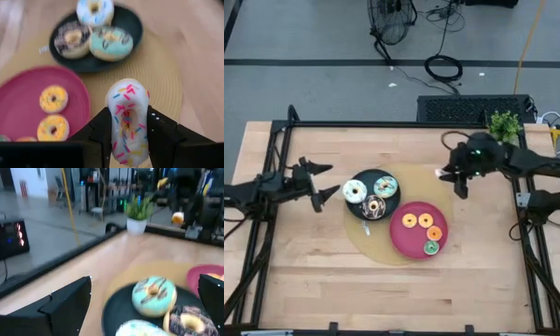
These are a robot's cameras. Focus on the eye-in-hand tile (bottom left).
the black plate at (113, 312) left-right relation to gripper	left
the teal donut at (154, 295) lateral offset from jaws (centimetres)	right: 3.4
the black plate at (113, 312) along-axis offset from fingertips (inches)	4.6
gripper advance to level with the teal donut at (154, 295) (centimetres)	13.4
